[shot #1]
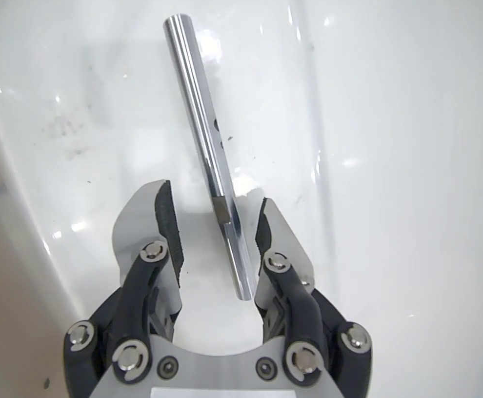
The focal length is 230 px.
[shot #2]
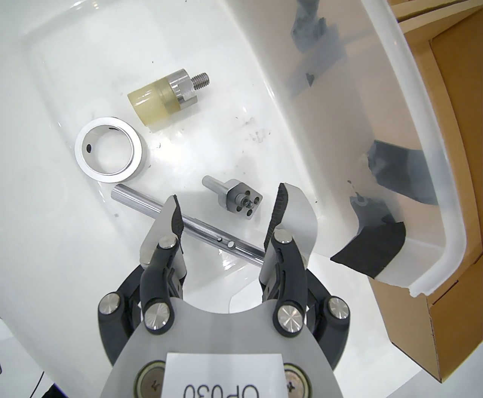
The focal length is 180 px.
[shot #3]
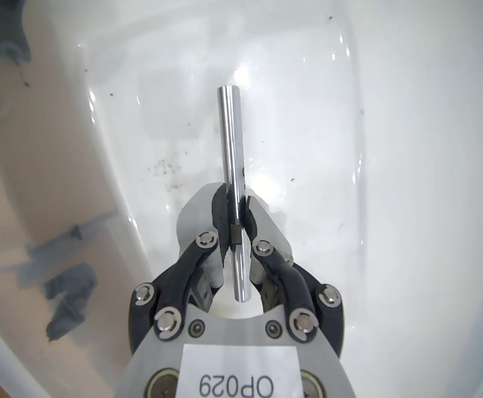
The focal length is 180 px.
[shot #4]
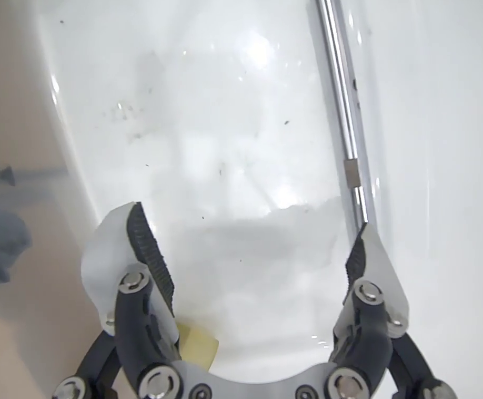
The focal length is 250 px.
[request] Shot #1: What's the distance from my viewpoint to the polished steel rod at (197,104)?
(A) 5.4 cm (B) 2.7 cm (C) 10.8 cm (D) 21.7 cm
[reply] C
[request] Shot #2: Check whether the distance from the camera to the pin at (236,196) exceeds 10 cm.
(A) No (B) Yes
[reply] B
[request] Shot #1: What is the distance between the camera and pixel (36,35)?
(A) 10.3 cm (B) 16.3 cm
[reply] A
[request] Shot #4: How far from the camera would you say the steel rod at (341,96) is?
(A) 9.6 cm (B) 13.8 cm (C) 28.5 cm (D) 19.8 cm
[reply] B
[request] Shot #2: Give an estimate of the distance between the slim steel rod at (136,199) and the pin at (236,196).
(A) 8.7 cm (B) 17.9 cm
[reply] A
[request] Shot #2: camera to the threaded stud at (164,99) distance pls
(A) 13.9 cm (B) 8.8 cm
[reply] A
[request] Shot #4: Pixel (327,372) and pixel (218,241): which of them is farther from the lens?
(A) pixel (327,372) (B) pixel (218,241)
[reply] B
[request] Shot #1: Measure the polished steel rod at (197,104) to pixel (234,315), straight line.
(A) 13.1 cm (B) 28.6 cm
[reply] A
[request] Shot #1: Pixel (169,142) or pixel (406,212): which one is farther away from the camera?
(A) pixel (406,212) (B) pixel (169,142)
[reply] A
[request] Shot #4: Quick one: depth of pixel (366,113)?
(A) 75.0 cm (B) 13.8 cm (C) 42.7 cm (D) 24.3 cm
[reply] B
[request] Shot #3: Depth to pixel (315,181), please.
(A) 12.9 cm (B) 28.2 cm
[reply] A
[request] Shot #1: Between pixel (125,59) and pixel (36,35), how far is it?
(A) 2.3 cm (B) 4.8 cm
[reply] B
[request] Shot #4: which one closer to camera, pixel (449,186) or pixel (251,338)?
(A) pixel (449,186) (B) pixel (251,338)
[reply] A
